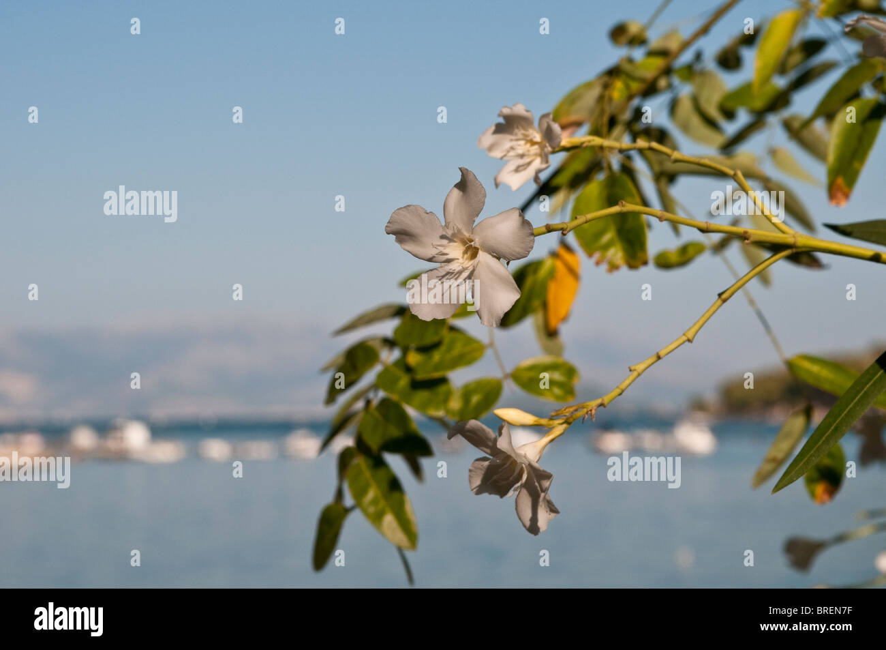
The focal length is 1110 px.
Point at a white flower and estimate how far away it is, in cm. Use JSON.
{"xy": [464, 252], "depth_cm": 35.1}
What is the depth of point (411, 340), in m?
0.496
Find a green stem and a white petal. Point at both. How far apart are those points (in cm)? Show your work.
Green stem: pixel (666, 349), depth ≈ 31.8 cm
White petal: pixel (493, 290), depth ≈ 33.9 cm
Difference in the image plane ≈ 5.2 cm
Depth difference = 33.9 - 31.8 = 2.1 cm
Total distance = sqrt(difference in the image plane^2 + depth difference^2) = sqrt(5.2^2 + 2.1^2) = 5.6 cm
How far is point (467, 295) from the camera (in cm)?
34.7
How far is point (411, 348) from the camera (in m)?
0.505
